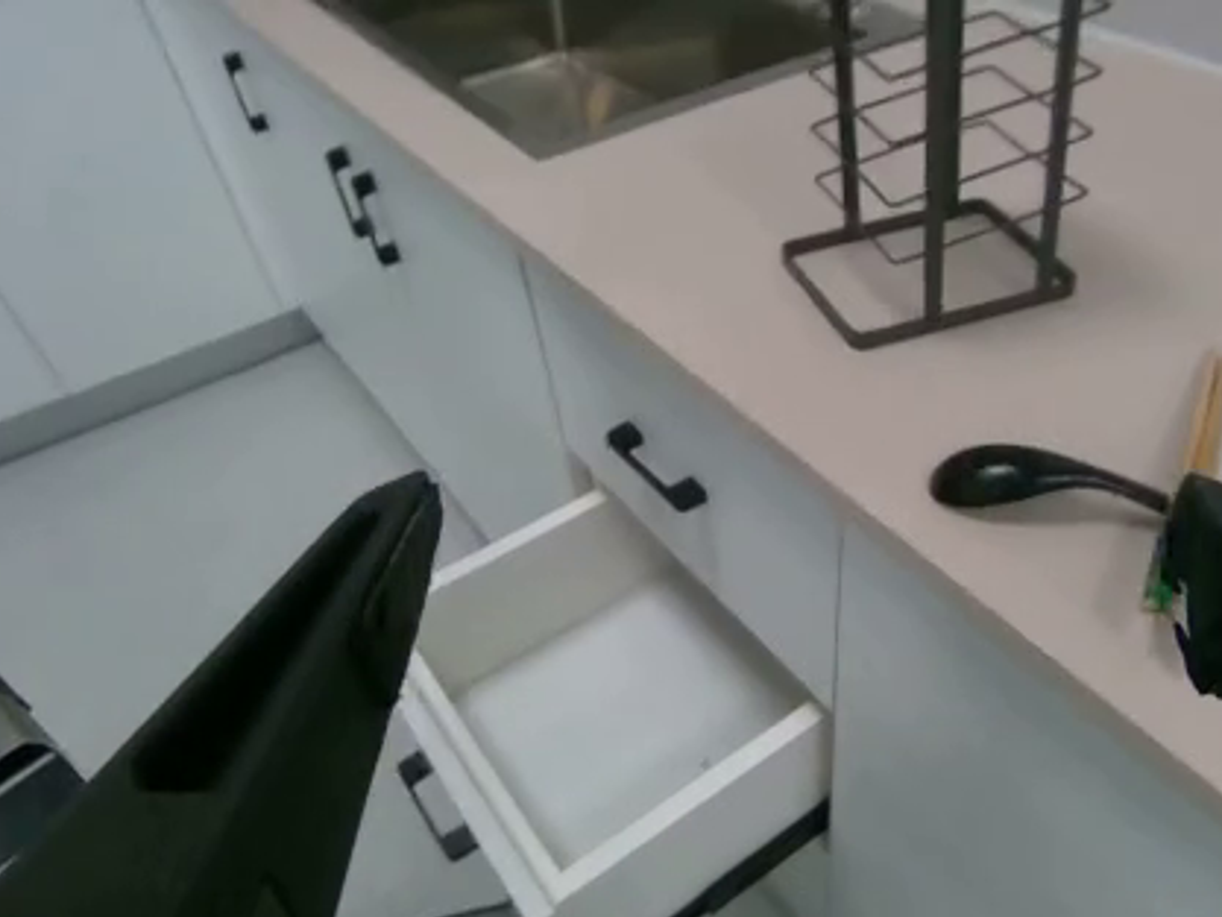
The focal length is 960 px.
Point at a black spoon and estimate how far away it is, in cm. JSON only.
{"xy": [994, 473], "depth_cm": 44.7}
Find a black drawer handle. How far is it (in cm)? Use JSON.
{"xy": [681, 493], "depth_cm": 65.6}
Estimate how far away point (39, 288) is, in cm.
154.5
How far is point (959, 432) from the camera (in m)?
0.50
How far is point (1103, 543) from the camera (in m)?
0.44
